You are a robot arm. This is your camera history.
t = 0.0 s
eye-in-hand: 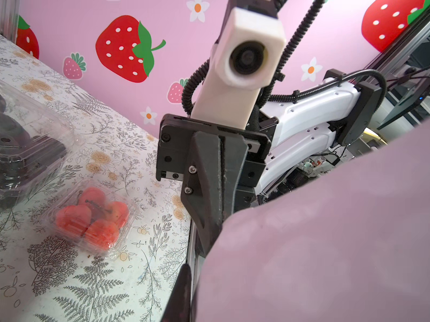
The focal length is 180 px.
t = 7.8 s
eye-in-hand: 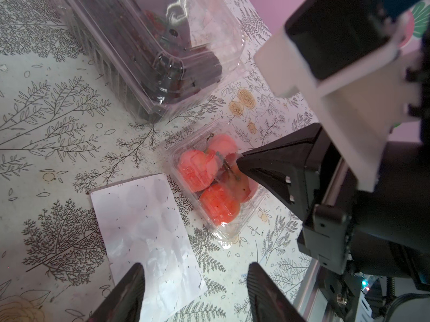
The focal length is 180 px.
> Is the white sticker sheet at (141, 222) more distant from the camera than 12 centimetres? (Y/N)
Y
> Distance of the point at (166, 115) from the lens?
17.3 centimetres
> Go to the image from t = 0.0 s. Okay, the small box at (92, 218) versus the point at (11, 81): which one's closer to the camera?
the small box at (92, 218)
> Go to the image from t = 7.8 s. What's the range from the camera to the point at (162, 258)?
15.9 centimetres
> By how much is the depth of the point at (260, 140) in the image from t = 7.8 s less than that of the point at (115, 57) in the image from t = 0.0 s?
25.8 centimetres
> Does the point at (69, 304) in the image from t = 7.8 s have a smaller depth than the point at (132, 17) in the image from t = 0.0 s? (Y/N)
Y
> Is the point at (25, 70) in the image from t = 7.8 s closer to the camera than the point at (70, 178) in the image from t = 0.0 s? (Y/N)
Y
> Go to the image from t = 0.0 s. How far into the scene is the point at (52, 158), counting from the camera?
22.6 centimetres
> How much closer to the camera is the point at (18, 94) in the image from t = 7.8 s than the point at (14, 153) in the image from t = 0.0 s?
3.9 centimetres
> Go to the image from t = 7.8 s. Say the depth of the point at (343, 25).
6.6 centimetres
